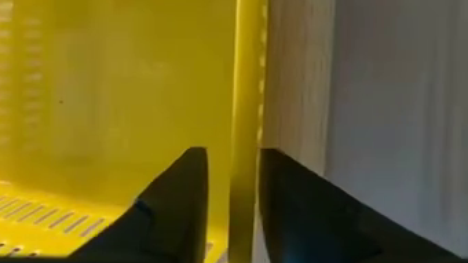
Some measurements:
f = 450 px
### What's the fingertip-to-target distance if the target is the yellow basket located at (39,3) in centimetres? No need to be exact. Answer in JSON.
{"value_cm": 12}

